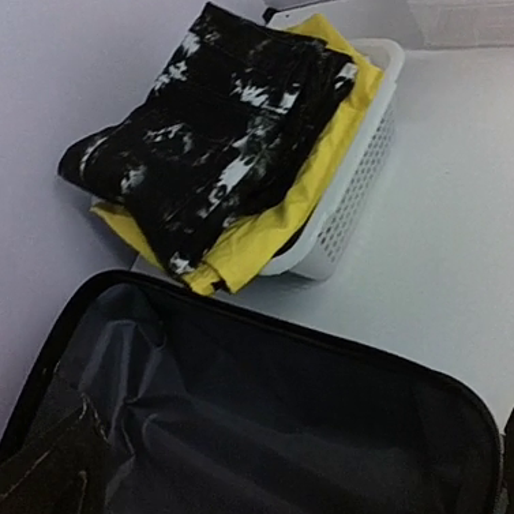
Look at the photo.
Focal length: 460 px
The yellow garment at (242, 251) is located 25.9 cm from the end effector's fingertips.
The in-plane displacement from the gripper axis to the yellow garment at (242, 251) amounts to 5.0 cm to the left and 9.5 cm down.
